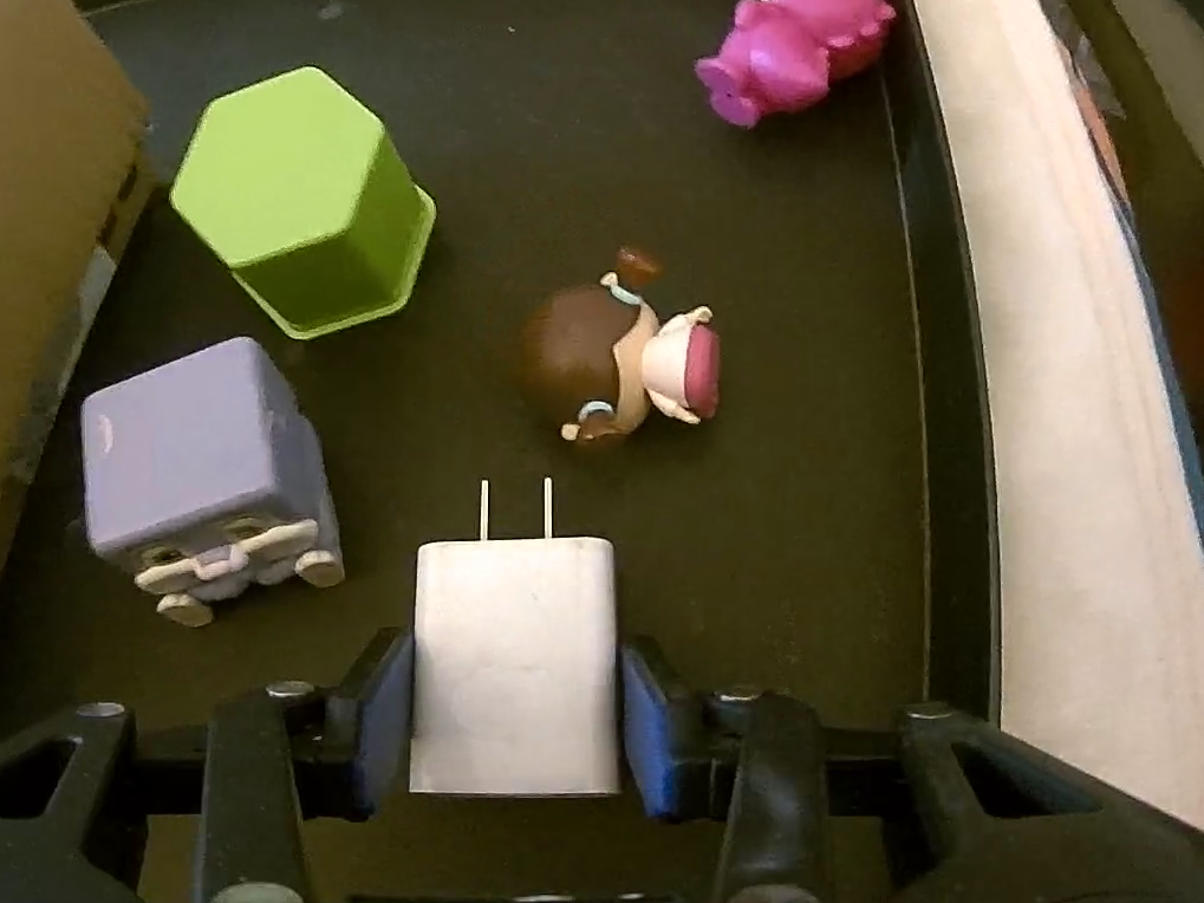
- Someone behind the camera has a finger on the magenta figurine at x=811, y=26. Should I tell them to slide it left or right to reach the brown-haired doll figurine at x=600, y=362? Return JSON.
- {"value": "left"}
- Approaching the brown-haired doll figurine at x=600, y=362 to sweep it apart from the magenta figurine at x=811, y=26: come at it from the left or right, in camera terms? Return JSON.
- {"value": "right"}
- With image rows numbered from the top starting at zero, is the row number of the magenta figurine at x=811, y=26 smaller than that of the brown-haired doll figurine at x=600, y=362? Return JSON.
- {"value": "yes"}
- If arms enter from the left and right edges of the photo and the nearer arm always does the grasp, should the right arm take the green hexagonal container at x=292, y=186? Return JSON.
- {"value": "no"}
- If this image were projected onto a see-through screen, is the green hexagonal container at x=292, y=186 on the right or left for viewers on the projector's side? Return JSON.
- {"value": "left"}
